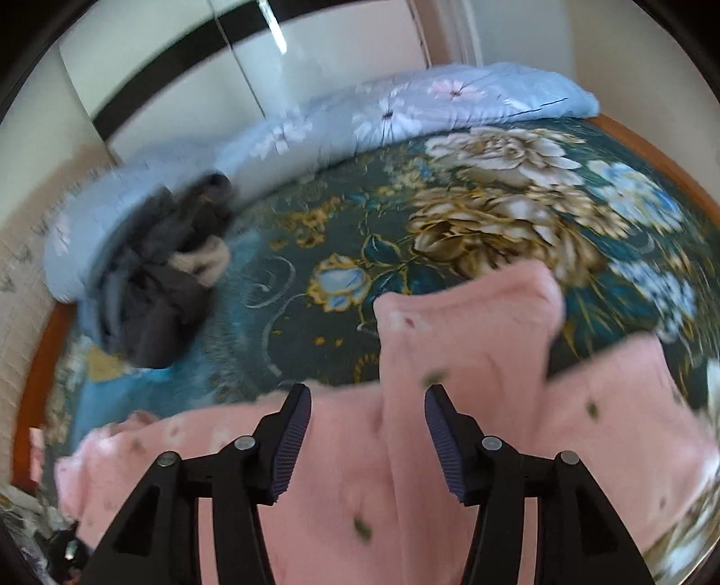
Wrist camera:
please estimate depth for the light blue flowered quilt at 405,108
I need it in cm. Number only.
44.8
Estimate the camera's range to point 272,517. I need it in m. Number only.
0.145
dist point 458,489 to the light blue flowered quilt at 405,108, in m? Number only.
0.616
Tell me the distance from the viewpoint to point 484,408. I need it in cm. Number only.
14.2
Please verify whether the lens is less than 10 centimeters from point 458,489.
yes
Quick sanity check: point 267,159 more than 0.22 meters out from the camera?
yes
